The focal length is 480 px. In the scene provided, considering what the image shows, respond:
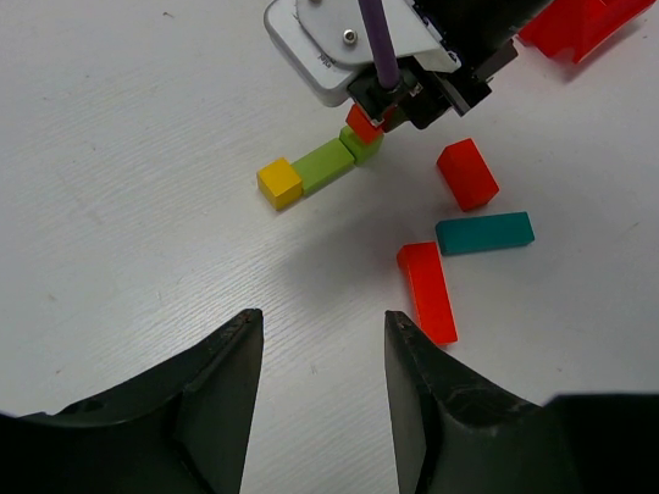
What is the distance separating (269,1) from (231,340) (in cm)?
40.9

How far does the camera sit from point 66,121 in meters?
0.381

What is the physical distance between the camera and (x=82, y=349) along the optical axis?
328 mm

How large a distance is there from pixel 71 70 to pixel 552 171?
0.413 metres

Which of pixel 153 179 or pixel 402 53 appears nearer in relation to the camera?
pixel 402 53

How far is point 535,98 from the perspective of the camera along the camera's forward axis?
439 mm

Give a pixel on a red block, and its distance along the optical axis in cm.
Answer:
(466, 172), 38.0 cm

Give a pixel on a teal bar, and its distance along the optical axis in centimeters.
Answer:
(482, 231), 37.7 centimeters

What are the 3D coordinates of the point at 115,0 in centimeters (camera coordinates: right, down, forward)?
(-18.5, -21.3, 42.3)

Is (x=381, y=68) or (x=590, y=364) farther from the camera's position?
(x=590, y=364)

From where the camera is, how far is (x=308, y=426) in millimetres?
327

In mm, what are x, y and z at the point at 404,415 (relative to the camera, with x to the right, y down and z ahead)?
(17, 37, 104)

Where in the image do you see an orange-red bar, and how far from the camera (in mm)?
(427, 289), 343 mm

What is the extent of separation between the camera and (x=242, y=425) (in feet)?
0.407

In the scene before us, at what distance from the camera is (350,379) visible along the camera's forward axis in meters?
0.340

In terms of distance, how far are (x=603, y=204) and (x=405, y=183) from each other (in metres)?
0.176

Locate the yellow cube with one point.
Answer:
[281, 183]

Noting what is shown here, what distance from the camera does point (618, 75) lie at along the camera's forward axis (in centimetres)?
45.9

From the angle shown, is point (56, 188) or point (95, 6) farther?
point (95, 6)

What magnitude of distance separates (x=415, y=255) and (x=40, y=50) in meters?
0.346

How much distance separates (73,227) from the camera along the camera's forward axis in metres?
0.355
